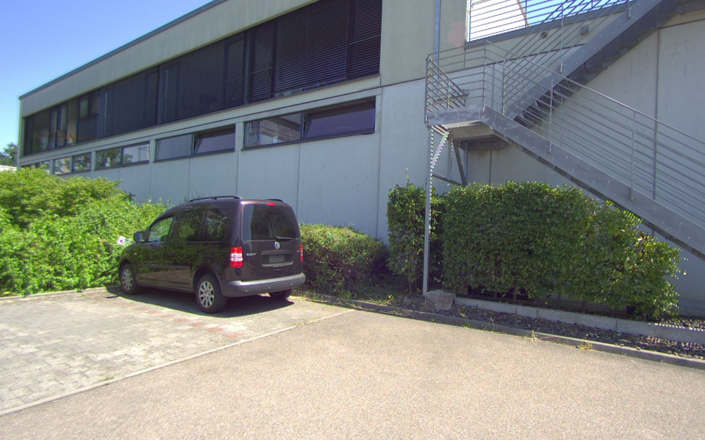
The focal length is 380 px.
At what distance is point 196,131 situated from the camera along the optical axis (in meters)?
16.0

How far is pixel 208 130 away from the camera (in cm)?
1477

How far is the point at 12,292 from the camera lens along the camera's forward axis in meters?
7.04

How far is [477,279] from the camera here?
627 centimetres

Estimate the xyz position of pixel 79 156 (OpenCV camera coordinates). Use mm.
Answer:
(-15455, -3474, 21883)

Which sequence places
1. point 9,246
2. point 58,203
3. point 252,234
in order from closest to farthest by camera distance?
point 252,234 → point 9,246 → point 58,203

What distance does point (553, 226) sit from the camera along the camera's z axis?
553cm

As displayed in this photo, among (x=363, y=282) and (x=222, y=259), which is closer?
(x=222, y=259)

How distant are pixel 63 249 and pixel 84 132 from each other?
16.0 m

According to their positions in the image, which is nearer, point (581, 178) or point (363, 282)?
point (581, 178)

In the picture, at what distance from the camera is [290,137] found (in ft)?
38.8

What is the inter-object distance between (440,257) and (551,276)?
68.7 inches

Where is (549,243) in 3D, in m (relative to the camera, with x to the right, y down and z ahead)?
(2.93, 0.34, 5.57)

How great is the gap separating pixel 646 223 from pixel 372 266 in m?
4.89

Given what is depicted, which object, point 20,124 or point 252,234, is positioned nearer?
point 252,234

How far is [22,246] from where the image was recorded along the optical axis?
740 cm

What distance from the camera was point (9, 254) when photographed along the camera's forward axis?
7.03 m

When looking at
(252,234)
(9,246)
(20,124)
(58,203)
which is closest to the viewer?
(252,234)

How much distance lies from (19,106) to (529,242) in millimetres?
33264

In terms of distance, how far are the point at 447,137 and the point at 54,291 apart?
26.9ft

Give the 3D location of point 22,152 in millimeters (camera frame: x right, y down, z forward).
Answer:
(-22642, -4443, 26596)

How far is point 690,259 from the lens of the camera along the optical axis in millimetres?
6367

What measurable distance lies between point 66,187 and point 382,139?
38.2 ft
